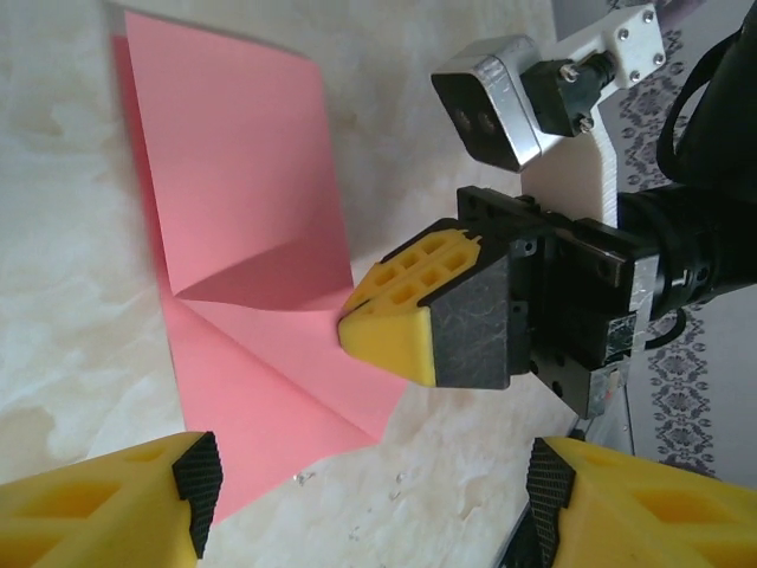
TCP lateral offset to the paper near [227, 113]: Left 6.5 cm.
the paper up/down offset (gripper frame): Up 5.2 cm.
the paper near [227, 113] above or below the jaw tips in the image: Above.
